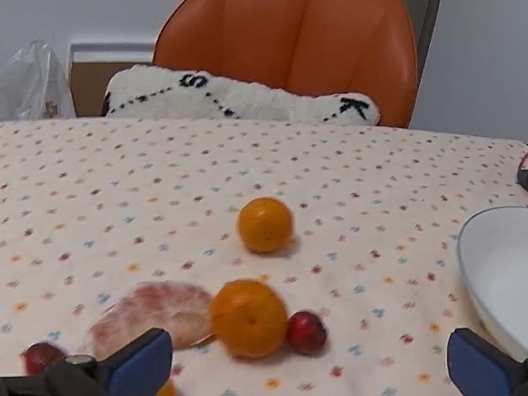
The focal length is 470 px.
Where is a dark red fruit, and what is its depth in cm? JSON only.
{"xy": [306, 333], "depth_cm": 25.6}
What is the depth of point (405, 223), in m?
0.399
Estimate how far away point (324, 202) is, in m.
0.408
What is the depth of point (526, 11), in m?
1.229
